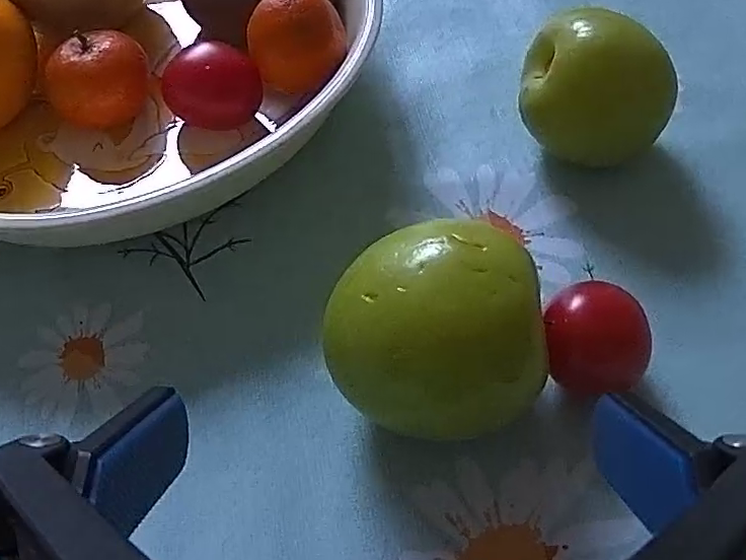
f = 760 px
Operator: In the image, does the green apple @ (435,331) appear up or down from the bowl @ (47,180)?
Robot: down
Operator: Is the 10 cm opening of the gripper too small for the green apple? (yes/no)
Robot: no
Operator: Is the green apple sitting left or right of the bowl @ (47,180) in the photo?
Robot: right
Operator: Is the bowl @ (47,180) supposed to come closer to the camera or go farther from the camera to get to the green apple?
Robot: closer
